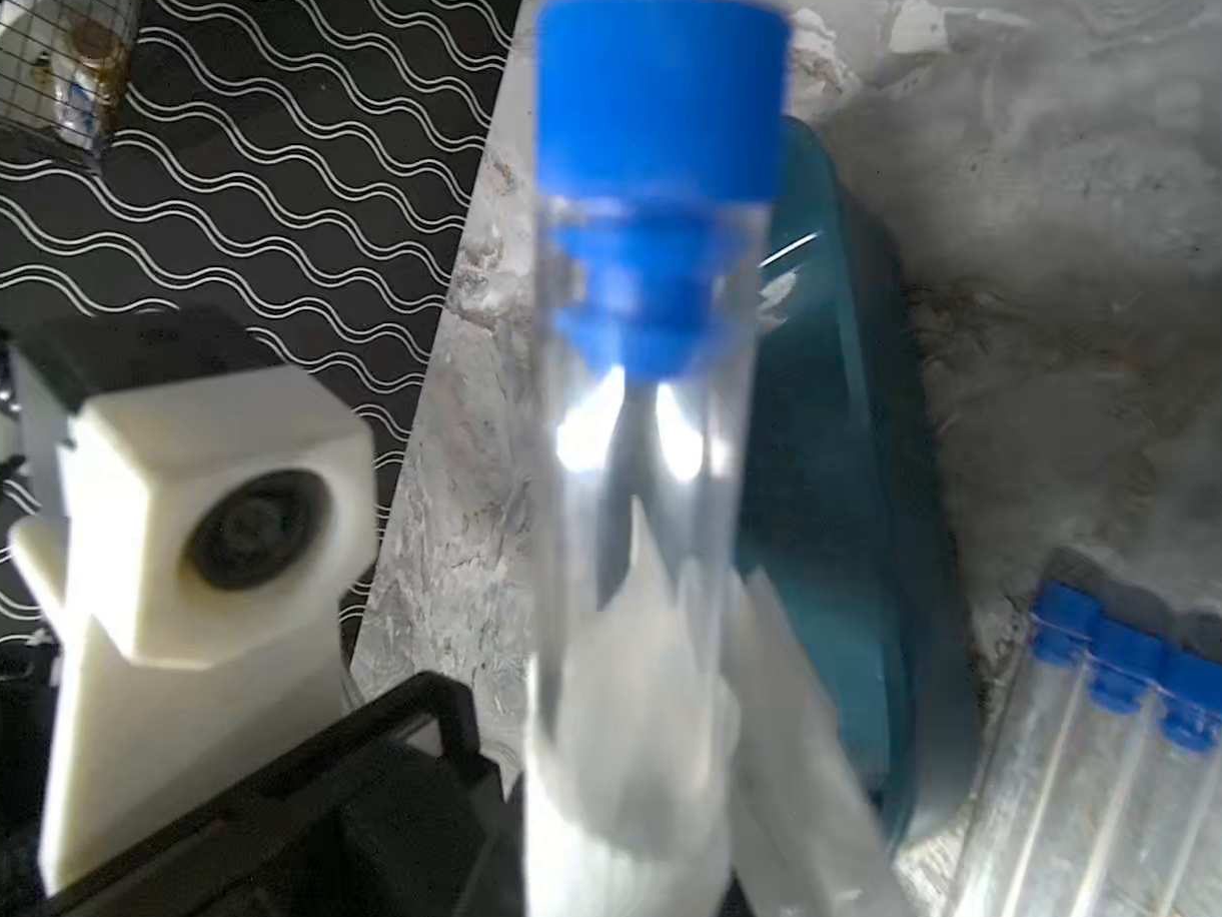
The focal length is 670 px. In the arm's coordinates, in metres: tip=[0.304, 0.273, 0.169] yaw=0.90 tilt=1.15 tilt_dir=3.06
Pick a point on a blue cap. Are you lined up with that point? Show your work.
Blue cap: at (1207, 691)
Spot straight below the gripper: (1065, 778)
Gap right in the image ≈ 0.040 m
Gap up in the image ≈ 0.019 m
Image right, in the arm's axes = (cos(yaw), sin(yaw)) = (cos(0.90), sin(0.90)) = (0.622, 0.783)
Image up, in the arm's axes = (-sin(yaw), cos(yaw)) = (-0.783, 0.622)
Move = gap right × image right + gap up × image up = 0.040 × (0.622, 0.783) + 0.019 × (-0.783, 0.622) = (0.010, 0.043) m
Target = tip + move = (0.304, 0.273) + (0.010, 0.043) = (0.314, 0.316) m
Length of the move = √(0.010² + 0.043²) = 0.044 m
Lined up (within 0.02 m)? 0.044 ≥ 0.02, so no
